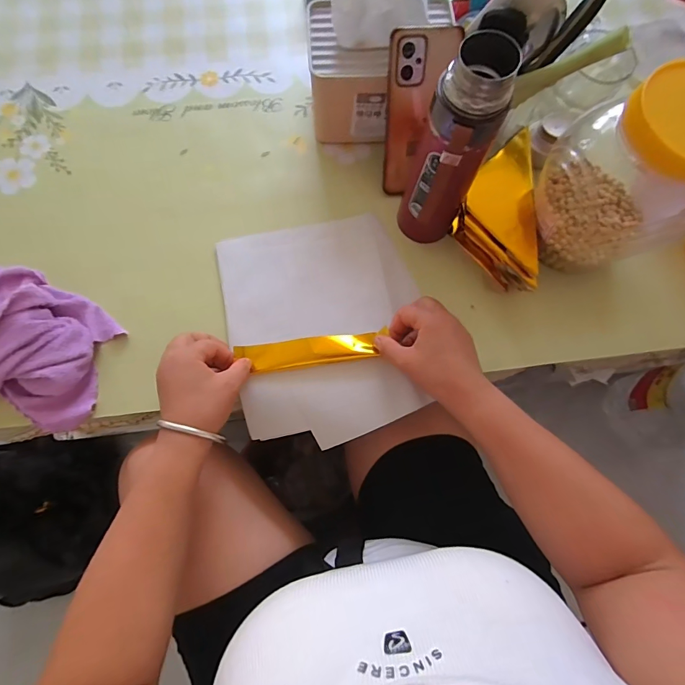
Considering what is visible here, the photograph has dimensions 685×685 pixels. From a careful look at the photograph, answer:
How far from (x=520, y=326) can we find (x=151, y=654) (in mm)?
485

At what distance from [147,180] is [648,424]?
1.075 m

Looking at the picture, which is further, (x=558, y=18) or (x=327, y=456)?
(x=327, y=456)

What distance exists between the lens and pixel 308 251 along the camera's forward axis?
0.479 meters

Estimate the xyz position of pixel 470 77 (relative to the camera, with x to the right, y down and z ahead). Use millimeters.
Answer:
(95, -198, 303)

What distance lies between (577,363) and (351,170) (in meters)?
0.384

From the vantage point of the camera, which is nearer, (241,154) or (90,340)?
(90,340)

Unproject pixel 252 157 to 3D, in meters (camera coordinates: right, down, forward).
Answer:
(-0.120, -0.245, 0.529)

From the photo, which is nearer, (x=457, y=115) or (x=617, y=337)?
(x=457, y=115)

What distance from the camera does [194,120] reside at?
54.0 cm

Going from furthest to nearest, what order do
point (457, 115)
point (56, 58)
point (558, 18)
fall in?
point (56, 58)
point (558, 18)
point (457, 115)

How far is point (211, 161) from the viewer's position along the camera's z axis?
0.530 m

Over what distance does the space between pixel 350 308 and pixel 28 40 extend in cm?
60.7

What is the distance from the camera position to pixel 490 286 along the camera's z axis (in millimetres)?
485

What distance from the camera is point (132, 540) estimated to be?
0.318 meters

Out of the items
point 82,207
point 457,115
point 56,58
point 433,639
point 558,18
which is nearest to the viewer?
point 433,639

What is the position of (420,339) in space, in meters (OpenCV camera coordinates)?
(0.077, -0.003, 0.392)

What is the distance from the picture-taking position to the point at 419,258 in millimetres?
494

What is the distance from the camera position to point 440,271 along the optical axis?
0.491 metres

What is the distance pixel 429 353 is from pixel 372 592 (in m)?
0.205

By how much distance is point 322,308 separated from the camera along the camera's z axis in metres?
0.471

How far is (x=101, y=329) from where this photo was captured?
0.447 meters

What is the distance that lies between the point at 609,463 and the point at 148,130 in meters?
1.194
